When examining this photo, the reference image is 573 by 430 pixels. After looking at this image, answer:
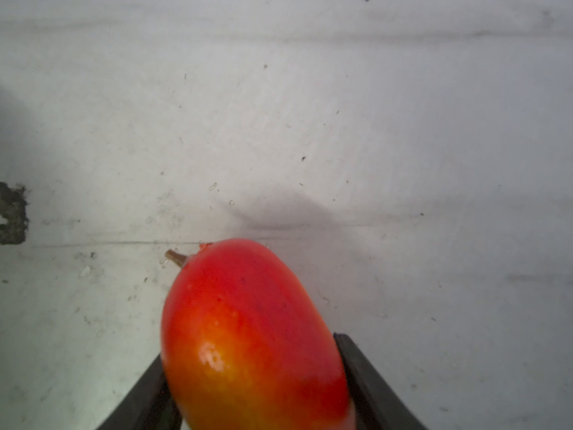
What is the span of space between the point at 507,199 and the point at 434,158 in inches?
1.47

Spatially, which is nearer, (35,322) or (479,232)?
(35,322)

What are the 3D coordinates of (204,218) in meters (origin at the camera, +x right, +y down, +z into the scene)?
(-0.037, 0.001, 0.107)

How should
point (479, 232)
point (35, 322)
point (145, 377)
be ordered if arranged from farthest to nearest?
point (479, 232) > point (35, 322) > point (145, 377)

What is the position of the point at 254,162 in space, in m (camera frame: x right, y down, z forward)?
(-0.015, -0.023, 0.114)

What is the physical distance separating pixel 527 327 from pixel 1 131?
9.79 inches

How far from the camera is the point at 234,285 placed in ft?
0.22

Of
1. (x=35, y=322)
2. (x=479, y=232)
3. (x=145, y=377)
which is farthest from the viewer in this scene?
(x=479, y=232)

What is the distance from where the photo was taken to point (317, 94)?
0.12 m

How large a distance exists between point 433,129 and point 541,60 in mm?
75

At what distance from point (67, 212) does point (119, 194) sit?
2.3cm

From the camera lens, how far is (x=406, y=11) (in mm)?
140

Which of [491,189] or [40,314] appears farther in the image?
[491,189]

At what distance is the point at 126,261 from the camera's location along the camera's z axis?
0.10 metres

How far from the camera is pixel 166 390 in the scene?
0.07m

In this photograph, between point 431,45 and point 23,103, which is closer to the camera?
point 23,103

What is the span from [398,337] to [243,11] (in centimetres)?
16.4

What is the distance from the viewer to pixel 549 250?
0.422 feet

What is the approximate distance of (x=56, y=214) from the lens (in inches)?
3.83

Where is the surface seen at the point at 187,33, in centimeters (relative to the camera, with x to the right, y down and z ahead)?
(-5.1, -8.7, 11.9)

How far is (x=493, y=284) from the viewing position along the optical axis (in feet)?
0.40

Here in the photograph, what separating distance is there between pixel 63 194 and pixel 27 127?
0.04 m

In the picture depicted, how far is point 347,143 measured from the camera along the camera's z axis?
0.12 m
